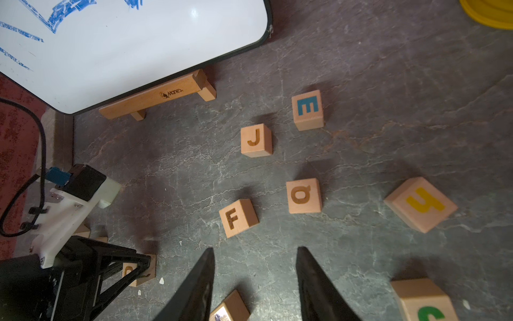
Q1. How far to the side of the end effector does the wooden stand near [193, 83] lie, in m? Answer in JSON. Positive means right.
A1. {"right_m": -0.076}

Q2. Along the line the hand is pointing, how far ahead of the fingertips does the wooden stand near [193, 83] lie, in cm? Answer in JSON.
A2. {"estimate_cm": 17.1}

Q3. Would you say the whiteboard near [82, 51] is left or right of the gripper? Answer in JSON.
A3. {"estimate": "left"}

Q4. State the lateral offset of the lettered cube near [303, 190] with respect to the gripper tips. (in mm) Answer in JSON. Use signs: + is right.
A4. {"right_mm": 47}

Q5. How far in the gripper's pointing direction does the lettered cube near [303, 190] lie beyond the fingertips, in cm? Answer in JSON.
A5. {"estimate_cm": 8.0}

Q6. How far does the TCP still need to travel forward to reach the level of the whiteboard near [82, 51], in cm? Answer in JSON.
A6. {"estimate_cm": 19.8}

